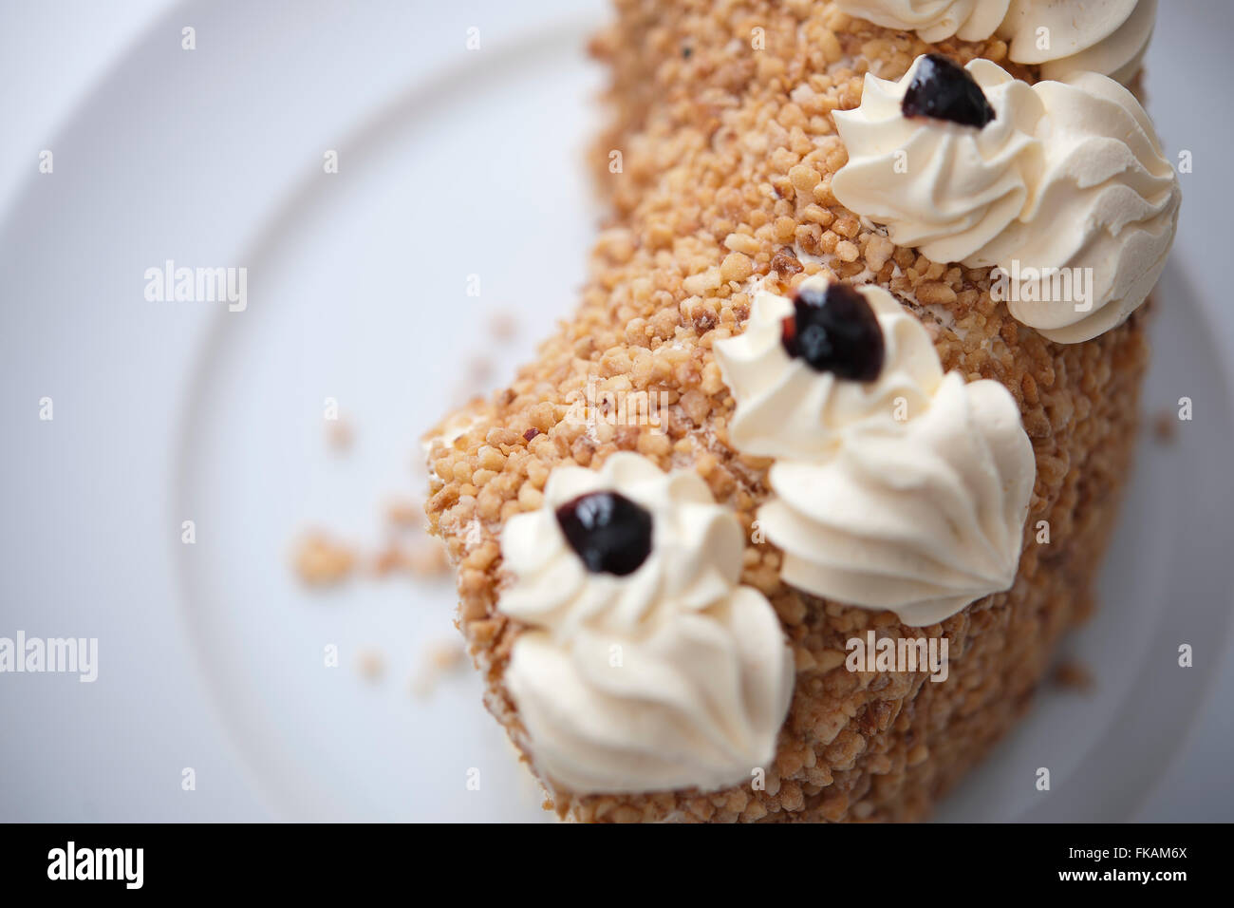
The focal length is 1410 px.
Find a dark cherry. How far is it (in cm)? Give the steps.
Location: (607, 531)
Endpoints: (562, 505), (646, 555)
Span in the image = √((646 − 562)² + (555 − 505)²) = 98 px
Actual span ≈ 1.1 cm
Distance from the camera = focal length × actual span / span in the image = 1410 × 1.1 / 98 = 15.8 cm
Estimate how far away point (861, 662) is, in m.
0.17
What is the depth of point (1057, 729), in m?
0.22
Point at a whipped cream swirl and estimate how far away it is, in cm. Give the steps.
Location: (884, 468)
Endpoints: (740, 335), (1007, 587)
Span in the image = √((1007 − 740)² + (587 − 335)²) = 367 px
Actual span ≈ 4.2 cm
Distance from the camera = focal length × actual span / span in the image = 1410 × 4.2 / 367 = 16.1 cm
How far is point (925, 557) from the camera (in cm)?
16.3
